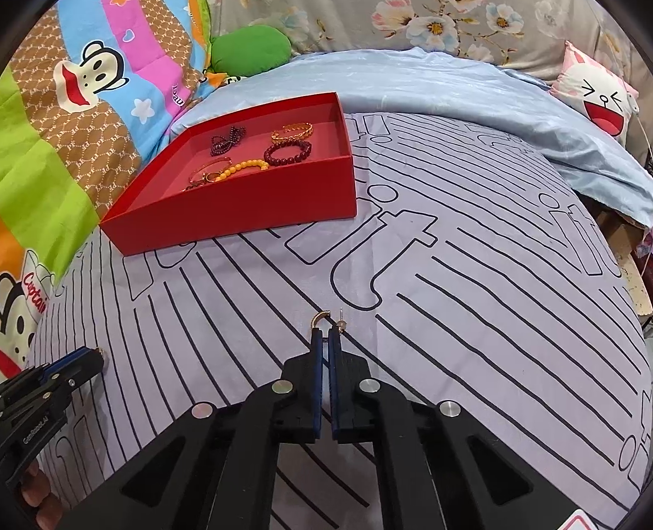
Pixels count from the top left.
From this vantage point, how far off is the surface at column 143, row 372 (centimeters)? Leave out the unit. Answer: 13.0
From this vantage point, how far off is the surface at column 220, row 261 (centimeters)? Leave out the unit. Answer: 18.1
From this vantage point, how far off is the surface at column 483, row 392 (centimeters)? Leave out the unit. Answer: 9.8
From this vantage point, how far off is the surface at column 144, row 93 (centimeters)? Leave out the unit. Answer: 34.3
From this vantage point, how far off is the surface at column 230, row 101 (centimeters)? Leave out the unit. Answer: 43.7
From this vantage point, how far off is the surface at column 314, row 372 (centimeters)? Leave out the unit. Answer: 8.4
